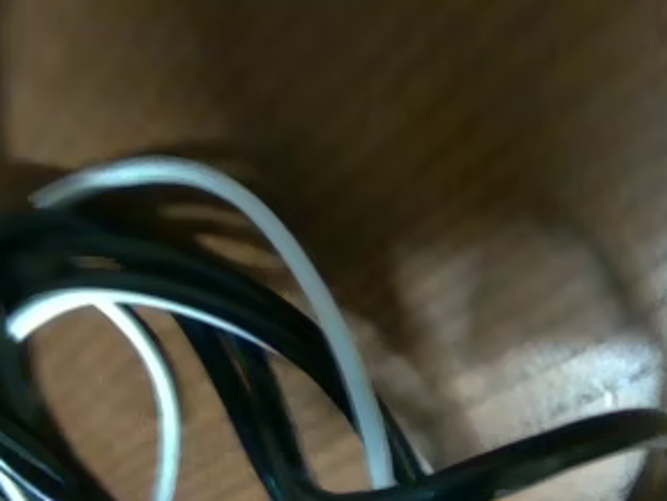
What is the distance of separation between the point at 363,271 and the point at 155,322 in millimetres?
41

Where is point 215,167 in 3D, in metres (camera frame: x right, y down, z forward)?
(-0.018, -0.012, 0.116)

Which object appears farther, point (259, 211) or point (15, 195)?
point (15, 195)

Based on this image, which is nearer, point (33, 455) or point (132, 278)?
point (132, 278)

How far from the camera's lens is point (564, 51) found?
92mm

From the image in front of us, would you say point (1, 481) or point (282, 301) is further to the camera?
point (1, 481)

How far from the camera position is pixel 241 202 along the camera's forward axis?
112mm

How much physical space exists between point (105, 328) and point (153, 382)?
0.043 ft

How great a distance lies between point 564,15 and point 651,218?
0.091 feet

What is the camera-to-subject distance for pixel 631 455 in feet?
0.361

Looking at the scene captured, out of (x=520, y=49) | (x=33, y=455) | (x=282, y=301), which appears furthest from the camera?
(x=33, y=455)

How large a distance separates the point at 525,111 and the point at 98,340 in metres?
0.088

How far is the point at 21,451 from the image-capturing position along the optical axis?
0.146 m

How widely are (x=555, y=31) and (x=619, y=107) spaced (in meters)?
0.012

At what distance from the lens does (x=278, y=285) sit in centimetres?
11.9

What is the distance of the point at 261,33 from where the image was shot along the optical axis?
10.5 cm

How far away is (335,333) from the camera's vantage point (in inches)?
4.05

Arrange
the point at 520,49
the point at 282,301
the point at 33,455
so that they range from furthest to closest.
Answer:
the point at 33,455, the point at 282,301, the point at 520,49

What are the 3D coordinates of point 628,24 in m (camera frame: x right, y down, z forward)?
(0.034, -0.026, 0.088)

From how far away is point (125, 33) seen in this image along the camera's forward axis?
112 mm

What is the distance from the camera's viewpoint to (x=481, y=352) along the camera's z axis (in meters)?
0.112

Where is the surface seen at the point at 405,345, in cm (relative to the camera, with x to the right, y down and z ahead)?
(1.1, 1.5, 11.7)

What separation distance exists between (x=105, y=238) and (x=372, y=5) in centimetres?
5.5
